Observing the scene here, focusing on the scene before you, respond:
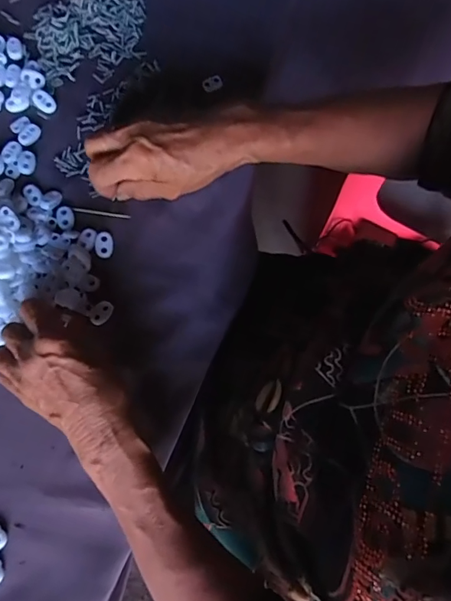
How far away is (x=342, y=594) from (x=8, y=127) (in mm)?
454

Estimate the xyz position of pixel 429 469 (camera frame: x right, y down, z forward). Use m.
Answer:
(0.099, 0.083, 0.221)

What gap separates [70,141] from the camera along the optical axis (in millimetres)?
421

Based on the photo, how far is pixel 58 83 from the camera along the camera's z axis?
1.430ft

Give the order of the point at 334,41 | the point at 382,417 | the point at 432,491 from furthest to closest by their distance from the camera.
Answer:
the point at 334,41
the point at 382,417
the point at 432,491

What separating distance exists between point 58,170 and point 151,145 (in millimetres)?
116

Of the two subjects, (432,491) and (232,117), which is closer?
(432,491)

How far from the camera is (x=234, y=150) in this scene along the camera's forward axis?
1.190 feet

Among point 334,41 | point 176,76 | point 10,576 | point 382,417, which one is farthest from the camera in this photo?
point 334,41

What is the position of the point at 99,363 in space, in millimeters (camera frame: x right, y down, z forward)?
(-89, 45, 306)

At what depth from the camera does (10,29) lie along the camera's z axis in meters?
0.452

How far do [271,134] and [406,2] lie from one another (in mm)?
317

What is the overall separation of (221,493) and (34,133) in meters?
0.365

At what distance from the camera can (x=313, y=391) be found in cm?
30.3

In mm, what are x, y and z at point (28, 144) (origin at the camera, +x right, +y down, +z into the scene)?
(-185, -143, 417)

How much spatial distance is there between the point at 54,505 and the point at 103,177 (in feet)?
0.865

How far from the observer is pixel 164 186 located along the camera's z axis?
374 millimetres

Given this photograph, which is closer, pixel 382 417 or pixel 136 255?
pixel 382 417

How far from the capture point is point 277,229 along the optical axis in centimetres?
104.0

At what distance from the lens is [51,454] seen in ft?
1.139

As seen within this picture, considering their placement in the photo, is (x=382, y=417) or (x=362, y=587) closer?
(x=362, y=587)

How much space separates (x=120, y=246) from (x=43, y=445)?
180 mm

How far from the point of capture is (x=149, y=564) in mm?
281
